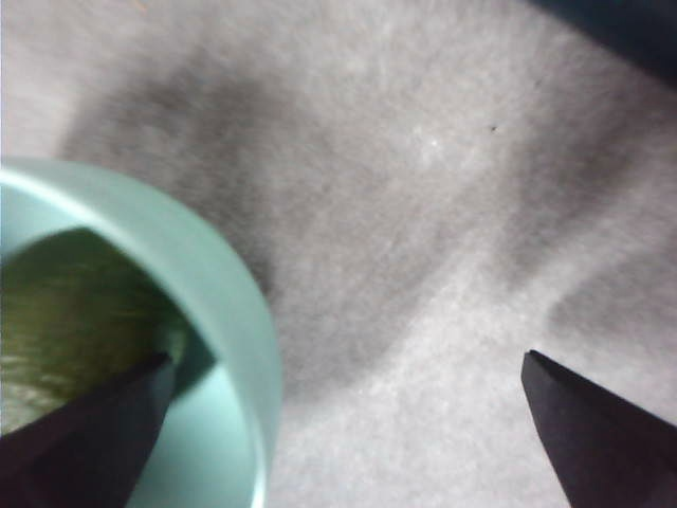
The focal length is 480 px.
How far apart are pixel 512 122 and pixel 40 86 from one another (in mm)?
137

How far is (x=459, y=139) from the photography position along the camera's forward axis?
124 millimetres

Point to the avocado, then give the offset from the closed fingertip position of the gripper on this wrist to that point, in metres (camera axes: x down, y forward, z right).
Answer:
[63,339], offset (-0.010, -0.014, -0.066)

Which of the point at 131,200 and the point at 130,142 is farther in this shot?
the point at 130,142

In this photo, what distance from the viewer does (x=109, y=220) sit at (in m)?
0.09

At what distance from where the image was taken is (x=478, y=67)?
0.12 metres

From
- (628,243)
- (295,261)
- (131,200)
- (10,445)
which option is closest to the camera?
(10,445)

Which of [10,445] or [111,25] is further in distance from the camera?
[111,25]

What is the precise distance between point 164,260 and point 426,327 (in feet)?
0.27

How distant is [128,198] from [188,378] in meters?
0.07

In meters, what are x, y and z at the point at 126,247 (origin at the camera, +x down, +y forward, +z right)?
(-0.001, 0.089, -0.041)

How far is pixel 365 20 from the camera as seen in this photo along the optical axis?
120 millimetres

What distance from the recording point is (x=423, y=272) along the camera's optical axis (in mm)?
139

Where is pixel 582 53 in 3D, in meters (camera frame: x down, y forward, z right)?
(-0.046, 0.112, 0.055)

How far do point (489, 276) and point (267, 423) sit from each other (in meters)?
0.07

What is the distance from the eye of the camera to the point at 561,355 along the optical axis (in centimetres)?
13.9

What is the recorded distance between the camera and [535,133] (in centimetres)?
12.0

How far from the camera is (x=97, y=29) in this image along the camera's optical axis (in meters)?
0.14
